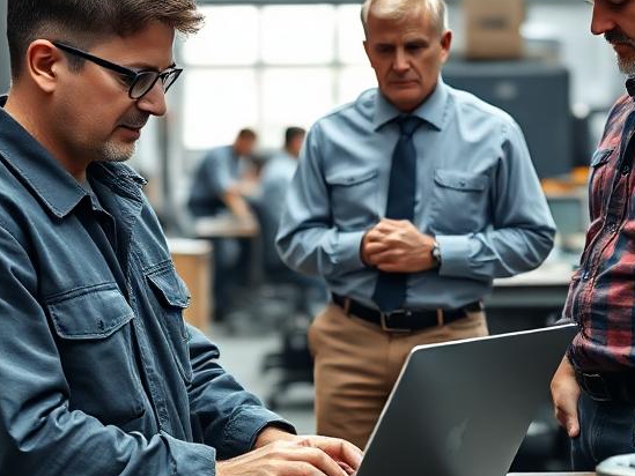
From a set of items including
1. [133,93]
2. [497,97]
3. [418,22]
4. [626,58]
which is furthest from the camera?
[497,97]

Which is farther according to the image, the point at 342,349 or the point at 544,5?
the point at 544,5

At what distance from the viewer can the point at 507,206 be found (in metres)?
2.94

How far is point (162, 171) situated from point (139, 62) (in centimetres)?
1114

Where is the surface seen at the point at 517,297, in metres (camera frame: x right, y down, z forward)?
(0.65, 0.19, 4.28)

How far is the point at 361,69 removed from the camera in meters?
13.6

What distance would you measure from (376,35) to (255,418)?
1284mm

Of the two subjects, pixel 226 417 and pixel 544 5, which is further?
pixel 544 5

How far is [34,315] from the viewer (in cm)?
144

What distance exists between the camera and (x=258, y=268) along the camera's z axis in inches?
374

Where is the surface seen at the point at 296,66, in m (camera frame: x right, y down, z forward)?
(-0.21, -1.75, 13.55)

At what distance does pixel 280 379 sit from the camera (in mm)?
6607

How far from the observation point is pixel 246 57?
13566mm

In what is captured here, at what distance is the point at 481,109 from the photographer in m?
2.96

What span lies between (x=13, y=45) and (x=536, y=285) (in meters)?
2.89

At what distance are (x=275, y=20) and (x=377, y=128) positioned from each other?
1078cm

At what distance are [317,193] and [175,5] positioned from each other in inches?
56.6

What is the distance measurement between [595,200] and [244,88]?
11.7m

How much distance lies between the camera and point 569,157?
5659 mm

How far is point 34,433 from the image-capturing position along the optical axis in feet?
4.57

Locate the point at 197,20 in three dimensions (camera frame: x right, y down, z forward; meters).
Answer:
(-0.15, -0.27, 1.63)

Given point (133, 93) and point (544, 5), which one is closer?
point (133, 93)

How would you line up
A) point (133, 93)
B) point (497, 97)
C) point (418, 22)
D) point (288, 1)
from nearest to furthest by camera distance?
point (133, 93)
point (418, 22)
point (497, 97)
point (288, 1)
